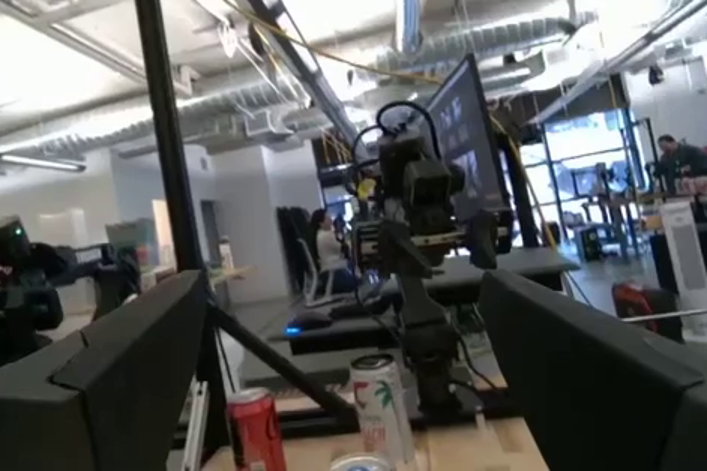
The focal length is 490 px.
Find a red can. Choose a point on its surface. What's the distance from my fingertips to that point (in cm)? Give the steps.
Where the fingertips would meet: pixel (349, 287), depth ≈ 10.9 cm
Red can: pixel (251, 404), depth ≈ 60.1 cm
Ahead = object depth − fingertip depth = 60.1 − 10.9 = 49.2 cm
Right of the fingertips ≈ -7.4 cm
Down from the fingertips ≈ 22.9 cm
Distance = √(ahead² + right² + down²) = √(49.2² + (-7.4)² + 22.9²) = 54.8 cm
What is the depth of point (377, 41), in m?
4.360
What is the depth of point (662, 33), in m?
4.475
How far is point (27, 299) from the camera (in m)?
0.620
